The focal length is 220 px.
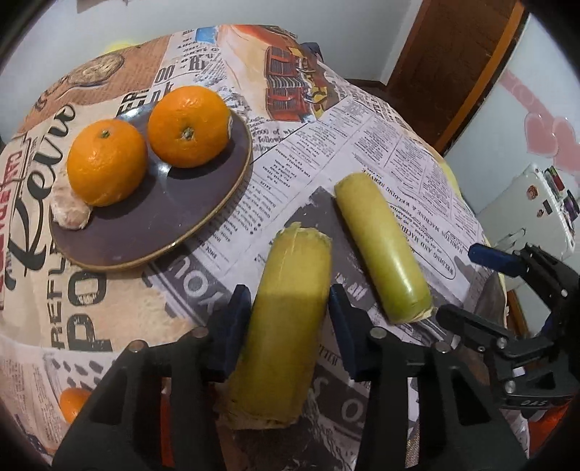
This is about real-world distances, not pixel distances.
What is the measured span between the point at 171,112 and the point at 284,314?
0.138 meters

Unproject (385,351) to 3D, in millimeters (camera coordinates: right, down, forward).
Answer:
(33, 41, 64)

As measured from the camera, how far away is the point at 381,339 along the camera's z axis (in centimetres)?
7.1

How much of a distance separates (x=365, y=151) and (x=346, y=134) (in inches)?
1.06

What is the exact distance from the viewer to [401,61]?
52.64 inches

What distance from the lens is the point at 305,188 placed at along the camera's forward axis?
0.174 m

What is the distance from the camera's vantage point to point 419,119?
59.24 inches

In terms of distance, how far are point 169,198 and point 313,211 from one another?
0.353 ft

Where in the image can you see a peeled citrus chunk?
(70, 213)

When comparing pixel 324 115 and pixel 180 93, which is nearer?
pixel 180 93

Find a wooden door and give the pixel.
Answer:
(453, 53)

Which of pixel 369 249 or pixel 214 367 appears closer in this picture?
pixel 214 367

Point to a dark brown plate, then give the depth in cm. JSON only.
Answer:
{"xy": [173, 203], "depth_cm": 14.2}

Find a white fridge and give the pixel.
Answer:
[525,213]

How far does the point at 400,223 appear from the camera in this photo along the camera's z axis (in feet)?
0.573

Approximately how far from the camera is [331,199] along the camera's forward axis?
0.175 metres

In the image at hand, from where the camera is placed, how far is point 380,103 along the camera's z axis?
27.7 cm

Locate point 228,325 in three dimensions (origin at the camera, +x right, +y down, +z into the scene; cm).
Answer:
(-2.5, 3.7, 8.2)

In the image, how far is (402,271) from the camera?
0.409 ft

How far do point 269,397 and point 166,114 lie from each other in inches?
6.57

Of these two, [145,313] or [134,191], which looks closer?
[145,313]
